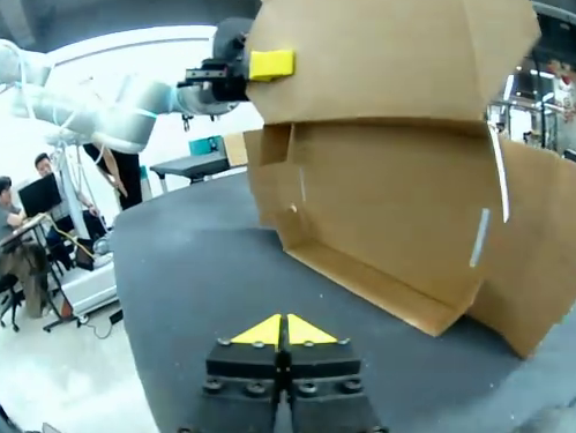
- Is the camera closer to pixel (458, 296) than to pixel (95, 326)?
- yes
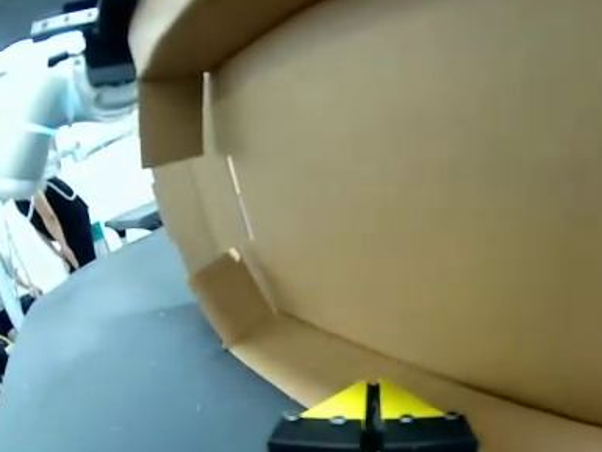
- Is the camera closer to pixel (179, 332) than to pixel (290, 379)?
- no
